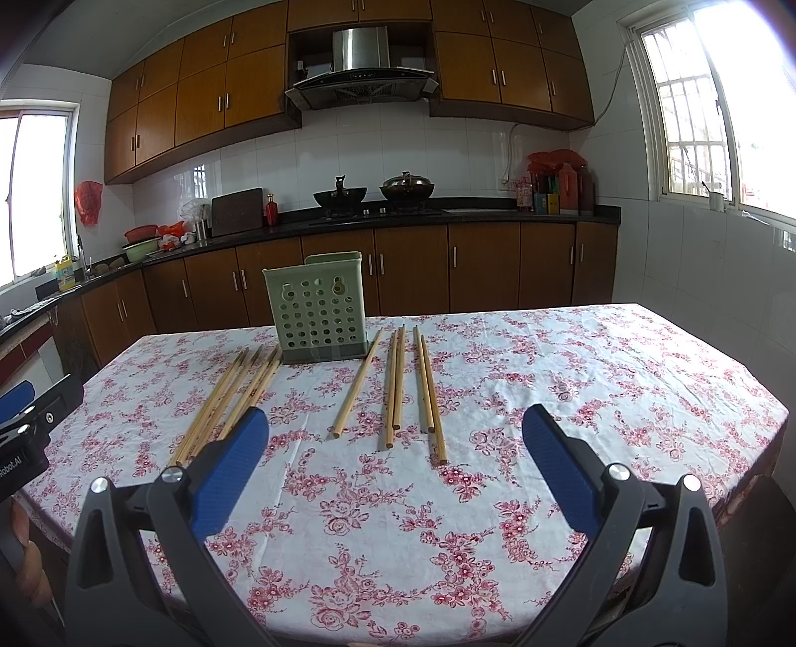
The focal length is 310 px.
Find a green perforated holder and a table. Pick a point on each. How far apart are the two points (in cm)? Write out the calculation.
Green perforated holder: at (318, 318), depth ≈ 40.2 cm
Table: at (596, 378), depth ≈ 33.2 cm
Gap across the image ≈ 37.3 cm
Depth gap = 40.2 − 33.2 = 7.0 cm
Distance = √(gap across the image² + depth gap²) = √(37.3² + 7.0²) = 38.0 cm
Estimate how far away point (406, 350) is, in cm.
44.7
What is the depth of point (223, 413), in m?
0.313
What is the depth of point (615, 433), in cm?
23.8
